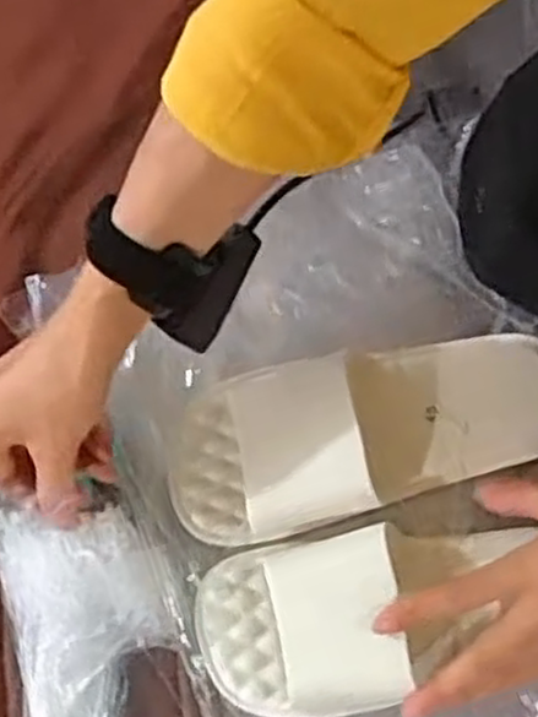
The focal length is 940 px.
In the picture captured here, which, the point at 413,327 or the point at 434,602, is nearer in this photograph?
the point at 434,602

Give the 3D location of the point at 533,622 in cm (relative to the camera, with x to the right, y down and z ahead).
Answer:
(13.9, 13.8, 47.7)

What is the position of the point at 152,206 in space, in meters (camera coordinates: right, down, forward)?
(-0.051, -0.067, 0.429)

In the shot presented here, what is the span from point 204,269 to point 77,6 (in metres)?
0.278

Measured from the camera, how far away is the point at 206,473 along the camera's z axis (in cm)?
55.4

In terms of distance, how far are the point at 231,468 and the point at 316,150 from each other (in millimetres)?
217

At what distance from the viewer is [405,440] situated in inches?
21.62

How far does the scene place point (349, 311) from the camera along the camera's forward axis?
58.2 centimetres

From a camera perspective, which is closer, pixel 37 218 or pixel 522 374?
pixel 522 374

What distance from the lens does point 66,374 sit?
0.455 metres

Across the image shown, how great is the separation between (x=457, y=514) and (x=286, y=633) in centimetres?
12.3

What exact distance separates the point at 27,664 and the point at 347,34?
36.6 centimetres

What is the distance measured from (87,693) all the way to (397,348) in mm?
272

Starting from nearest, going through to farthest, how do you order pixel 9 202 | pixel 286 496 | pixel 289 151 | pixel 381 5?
1. pixel 381 5
2. pixel 289 151
3. pixel 286 496
4. pixel 9 202

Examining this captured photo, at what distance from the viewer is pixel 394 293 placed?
1.896 ft

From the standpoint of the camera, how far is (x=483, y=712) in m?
0.523

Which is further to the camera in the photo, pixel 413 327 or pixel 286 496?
pixel 413 327

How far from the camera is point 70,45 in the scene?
646 mm

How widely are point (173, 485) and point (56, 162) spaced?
0.236 metres

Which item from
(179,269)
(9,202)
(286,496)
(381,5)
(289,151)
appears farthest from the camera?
(9,202)

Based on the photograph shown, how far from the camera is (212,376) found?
1.864 ft

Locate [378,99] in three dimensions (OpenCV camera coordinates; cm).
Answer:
(4.7, -10.9, 40.9)

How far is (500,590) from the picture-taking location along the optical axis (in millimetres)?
482
